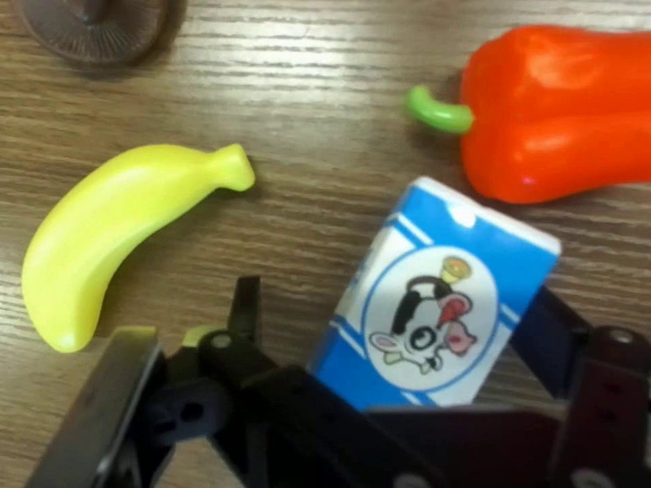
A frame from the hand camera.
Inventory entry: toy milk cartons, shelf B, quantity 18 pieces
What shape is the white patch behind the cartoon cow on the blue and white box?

The white patch is an oval.

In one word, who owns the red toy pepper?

Unknown

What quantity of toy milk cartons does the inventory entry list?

The entry lists 18 pieces.

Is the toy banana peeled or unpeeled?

It is unpeeled.

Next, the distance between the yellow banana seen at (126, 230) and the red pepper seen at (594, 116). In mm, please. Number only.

142

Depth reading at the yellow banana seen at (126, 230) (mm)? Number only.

166

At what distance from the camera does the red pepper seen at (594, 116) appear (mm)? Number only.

128

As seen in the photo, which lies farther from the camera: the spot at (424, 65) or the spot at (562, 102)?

spot at (424, 65)

